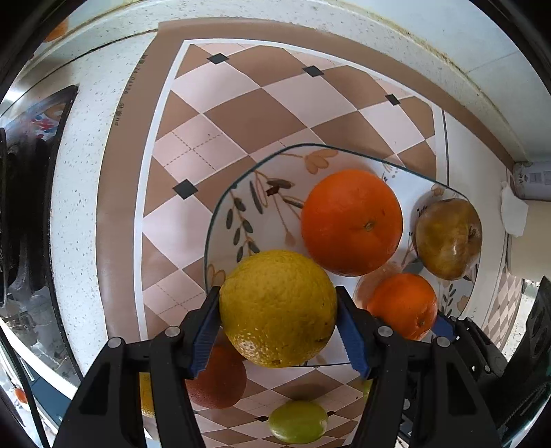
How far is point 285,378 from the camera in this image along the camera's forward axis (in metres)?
0.170

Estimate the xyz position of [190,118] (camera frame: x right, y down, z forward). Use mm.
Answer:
(-67, -89, 135)

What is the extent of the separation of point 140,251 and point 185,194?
59 millimetres

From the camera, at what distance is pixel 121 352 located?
0.055 metres

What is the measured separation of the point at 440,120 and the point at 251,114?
0.701ft

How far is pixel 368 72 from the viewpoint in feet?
0.484

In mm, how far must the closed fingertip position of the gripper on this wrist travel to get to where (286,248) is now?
30

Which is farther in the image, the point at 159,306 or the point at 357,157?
the point at 159,306

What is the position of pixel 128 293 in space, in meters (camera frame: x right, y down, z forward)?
(-0.127, 0.051, 0.143)

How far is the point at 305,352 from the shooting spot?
9.1 centimetres

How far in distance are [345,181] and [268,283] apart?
6.5 cm

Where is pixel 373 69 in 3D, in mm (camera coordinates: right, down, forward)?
(97, -166, 147)

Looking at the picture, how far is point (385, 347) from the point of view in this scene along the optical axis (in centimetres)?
6.3

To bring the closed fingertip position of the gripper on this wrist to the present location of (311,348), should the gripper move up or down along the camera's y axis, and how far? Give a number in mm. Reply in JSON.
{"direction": "down", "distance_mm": 21}

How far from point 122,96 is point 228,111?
109mm

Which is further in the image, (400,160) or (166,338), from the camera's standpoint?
(400,160)

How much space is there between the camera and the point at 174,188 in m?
0.140

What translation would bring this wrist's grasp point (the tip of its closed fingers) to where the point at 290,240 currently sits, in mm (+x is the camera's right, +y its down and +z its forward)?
(9, -30, 16)

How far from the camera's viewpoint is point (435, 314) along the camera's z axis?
12.3 centimetres

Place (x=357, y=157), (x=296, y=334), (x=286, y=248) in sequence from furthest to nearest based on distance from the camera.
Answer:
(x=286, y=248), (x=357, y=157), (x=296, y=334)

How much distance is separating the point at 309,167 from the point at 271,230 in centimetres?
4.9

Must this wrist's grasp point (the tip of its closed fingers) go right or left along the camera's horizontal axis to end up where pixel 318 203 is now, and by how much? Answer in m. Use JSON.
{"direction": "right", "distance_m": 0.022}

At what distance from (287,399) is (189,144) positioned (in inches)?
10.16

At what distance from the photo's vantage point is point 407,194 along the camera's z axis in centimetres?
14.7

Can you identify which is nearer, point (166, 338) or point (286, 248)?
point (166, 338)

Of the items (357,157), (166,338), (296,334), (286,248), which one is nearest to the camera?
(166,338)

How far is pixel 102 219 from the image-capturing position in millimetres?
133
